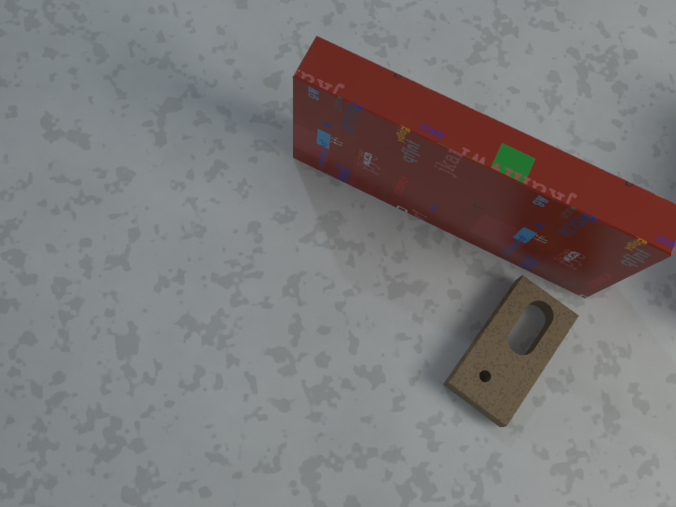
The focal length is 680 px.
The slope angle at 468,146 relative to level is 0°.
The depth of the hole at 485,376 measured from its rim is 1.1 cm.
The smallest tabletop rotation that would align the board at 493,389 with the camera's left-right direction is 53°.
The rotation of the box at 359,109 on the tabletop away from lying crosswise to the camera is 26°.
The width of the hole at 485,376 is 0.6 cm.
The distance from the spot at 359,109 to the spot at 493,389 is 15.9 cm.
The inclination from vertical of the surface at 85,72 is 90°.
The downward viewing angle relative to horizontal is 74°.
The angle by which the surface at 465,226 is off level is 90°.
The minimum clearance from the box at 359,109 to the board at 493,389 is 0.8 cm.
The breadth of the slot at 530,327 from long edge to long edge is 1.5 cm.
